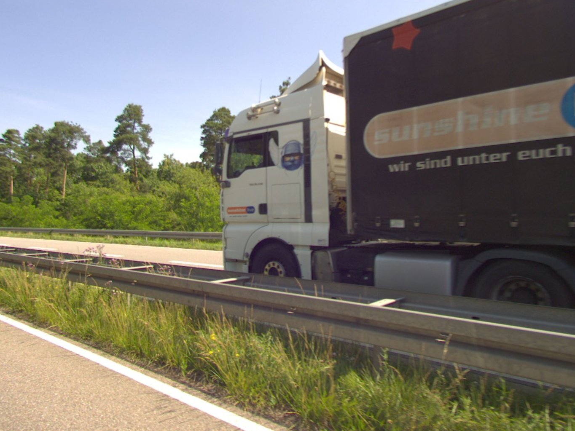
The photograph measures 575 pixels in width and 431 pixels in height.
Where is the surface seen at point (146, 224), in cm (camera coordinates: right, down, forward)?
(-992, 65, 2908)

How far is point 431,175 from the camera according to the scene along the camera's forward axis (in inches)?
215

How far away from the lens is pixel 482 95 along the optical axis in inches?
195

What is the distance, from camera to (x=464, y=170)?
600cm

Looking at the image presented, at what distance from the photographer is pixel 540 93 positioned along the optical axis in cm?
459

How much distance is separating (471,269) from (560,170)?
1456 mm

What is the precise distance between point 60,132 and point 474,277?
71338 millimetres

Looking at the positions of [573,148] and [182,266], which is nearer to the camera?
[573,148]

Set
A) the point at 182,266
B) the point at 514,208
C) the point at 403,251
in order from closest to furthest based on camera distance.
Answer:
the point at 514,208 → the point at 403,251 → the point at 182,266

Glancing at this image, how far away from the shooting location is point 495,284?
18.2ft

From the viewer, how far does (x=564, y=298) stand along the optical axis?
4570 millimetres

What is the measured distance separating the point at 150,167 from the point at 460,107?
2192 inches

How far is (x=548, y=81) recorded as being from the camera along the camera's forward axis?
4.56 meters

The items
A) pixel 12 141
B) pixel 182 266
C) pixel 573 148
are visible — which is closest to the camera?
pixel 573 148

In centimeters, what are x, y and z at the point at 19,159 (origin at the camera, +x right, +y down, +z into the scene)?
(-5012, -1017, 7556)

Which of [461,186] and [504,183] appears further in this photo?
[461,186]

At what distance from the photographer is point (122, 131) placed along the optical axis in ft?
176

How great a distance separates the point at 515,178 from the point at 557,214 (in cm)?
54

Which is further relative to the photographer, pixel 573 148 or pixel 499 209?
pixel 499 209

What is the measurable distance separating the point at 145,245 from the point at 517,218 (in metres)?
19.2

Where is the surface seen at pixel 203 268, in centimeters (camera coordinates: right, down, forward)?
(-248, 151, 1221)

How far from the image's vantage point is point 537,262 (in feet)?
15.7

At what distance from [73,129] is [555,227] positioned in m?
72.1
